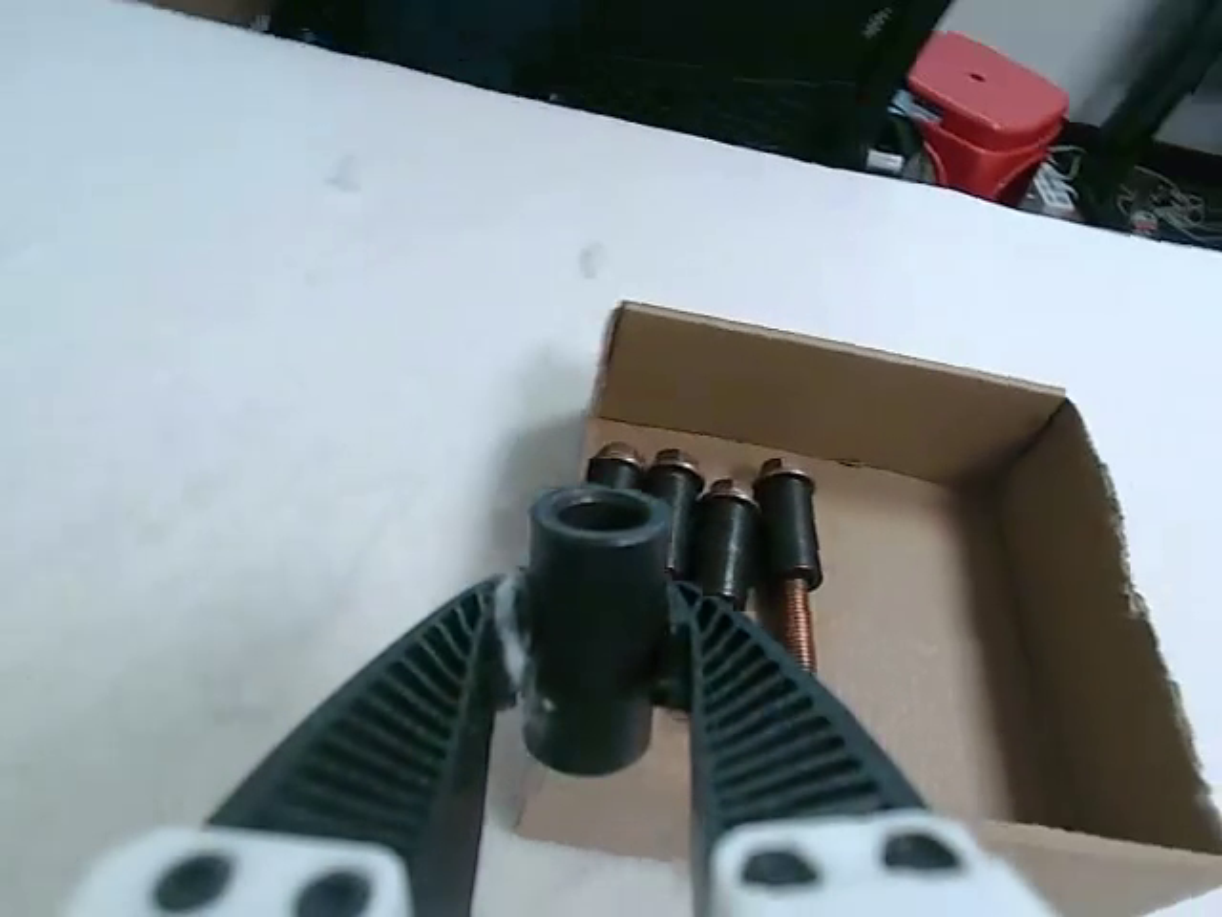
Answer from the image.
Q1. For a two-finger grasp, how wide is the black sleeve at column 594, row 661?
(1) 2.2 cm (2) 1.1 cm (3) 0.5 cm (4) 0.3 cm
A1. (1)

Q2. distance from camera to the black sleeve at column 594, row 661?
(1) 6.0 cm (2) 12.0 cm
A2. (2)

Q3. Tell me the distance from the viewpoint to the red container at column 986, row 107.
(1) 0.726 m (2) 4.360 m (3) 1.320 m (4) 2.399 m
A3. (3)

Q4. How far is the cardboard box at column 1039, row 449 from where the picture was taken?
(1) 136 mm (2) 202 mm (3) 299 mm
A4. (3)

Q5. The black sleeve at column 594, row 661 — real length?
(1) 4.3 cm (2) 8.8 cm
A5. (1)

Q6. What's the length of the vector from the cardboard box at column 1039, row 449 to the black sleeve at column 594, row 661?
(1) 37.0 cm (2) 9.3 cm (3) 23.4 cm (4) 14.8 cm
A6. (3)

